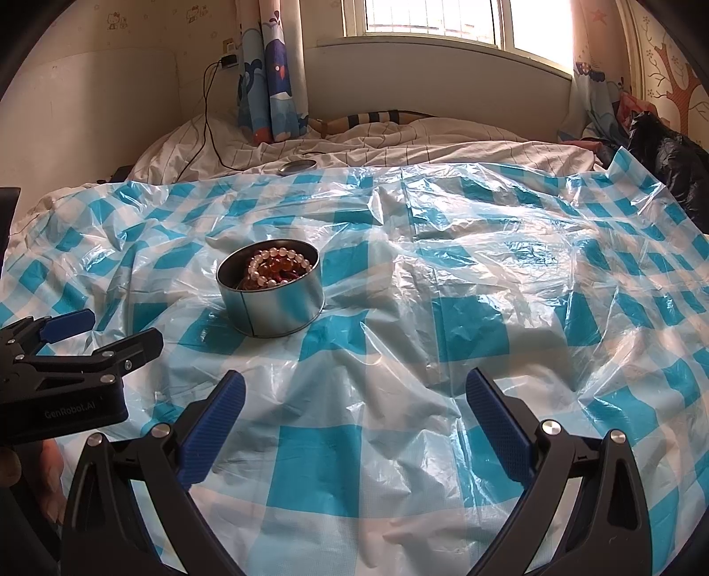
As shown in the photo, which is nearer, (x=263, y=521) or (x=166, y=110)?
(x=263, y=521)

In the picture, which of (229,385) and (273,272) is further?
(273,272)

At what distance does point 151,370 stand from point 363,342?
188mm

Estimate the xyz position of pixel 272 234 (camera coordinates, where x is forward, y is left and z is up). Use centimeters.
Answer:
(34.4, 11.1, 8.3)

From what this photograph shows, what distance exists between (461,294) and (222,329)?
212mm

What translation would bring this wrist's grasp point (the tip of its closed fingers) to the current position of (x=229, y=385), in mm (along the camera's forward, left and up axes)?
(-40, 48, 4)

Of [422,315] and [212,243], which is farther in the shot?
[212,243]

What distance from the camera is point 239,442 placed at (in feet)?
0.482

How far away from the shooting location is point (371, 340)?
196mm

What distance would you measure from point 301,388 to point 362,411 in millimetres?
43

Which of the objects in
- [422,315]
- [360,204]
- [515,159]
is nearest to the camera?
[422,315]

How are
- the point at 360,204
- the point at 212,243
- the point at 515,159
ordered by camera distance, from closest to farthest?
the point at 212,243
the point at 360,204
the point at 515,159

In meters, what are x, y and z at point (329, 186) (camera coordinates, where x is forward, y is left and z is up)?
(0.510, 0.053, 0.220)

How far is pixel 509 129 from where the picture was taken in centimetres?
83.0

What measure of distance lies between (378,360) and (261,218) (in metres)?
0.335

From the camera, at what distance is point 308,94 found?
804 mm

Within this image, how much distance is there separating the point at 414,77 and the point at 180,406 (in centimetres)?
114.9

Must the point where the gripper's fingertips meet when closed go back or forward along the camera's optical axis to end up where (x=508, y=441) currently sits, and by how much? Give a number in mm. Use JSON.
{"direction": "back", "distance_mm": 65}

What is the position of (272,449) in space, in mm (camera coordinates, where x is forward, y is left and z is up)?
(147, 53, -96)

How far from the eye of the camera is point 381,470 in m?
0.127

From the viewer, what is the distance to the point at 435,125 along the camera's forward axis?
30.60 inches

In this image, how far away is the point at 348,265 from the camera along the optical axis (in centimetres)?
29.0

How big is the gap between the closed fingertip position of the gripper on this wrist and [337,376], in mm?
51

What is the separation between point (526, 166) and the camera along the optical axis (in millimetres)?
488

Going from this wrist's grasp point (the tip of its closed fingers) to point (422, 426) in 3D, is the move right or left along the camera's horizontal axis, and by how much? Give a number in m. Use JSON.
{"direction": "right", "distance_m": 0.040}

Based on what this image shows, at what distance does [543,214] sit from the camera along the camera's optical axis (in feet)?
1.208

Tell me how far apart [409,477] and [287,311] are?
157mm
